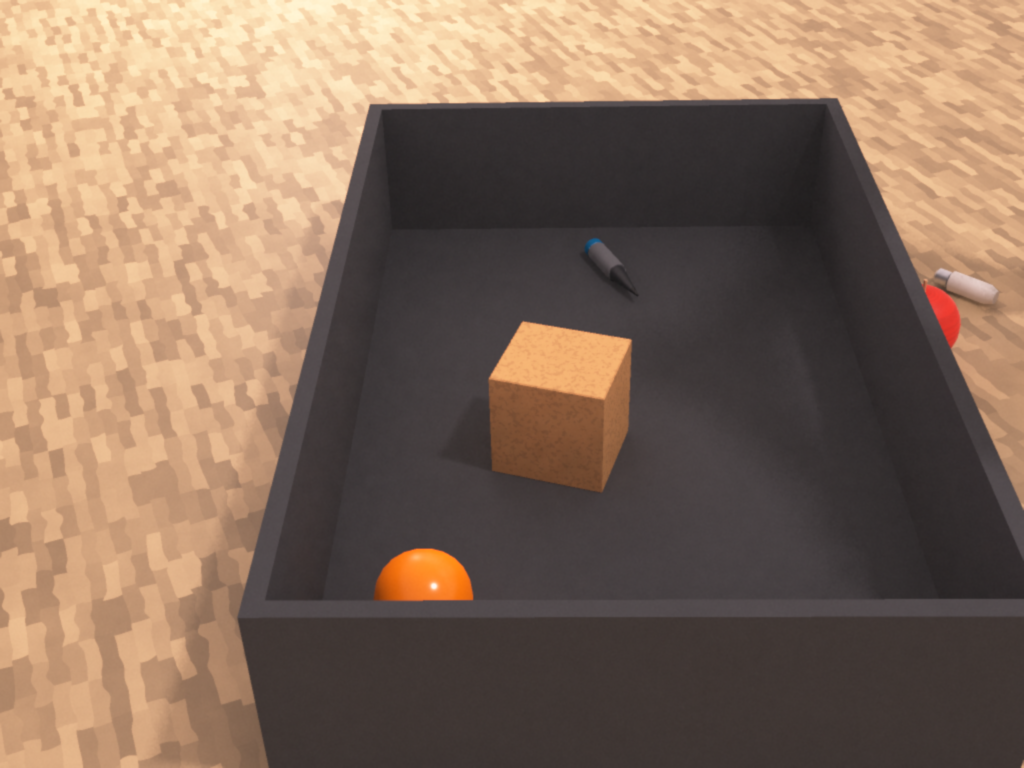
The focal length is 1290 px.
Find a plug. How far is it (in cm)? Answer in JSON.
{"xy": [966, 286], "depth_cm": 105.1}
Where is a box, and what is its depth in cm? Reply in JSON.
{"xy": [560, 405], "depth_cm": 83.7}
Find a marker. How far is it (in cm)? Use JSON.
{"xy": [609, 264], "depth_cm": 108.1}
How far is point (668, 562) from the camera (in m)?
0.81
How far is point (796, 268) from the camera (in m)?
1.10
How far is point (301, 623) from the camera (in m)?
0.63
